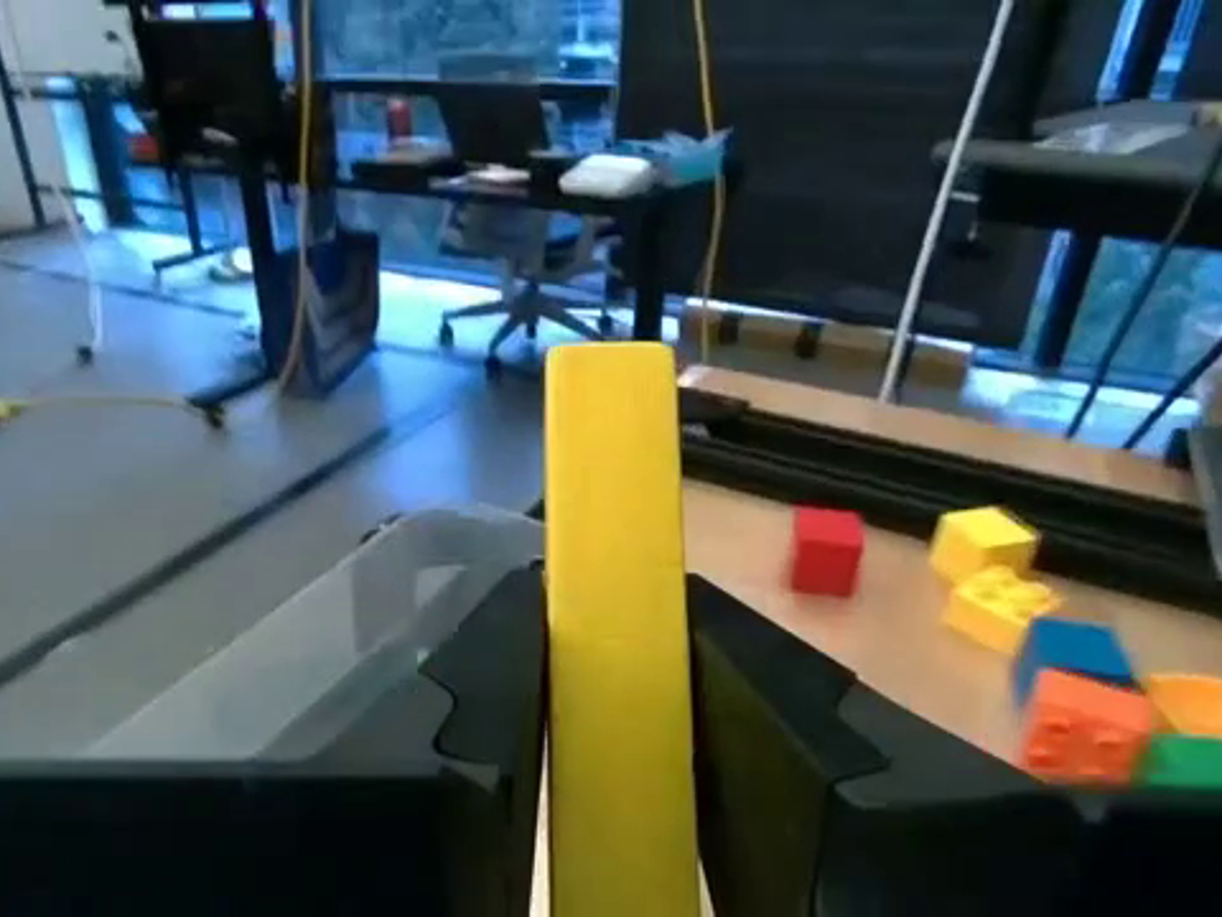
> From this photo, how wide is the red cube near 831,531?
~3.1 centimeters.
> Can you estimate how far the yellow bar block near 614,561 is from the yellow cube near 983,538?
~35.8 centimeters.
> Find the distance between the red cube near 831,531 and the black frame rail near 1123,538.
~15.7 centimeters.
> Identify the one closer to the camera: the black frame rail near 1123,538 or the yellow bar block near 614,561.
The yellow bar block.
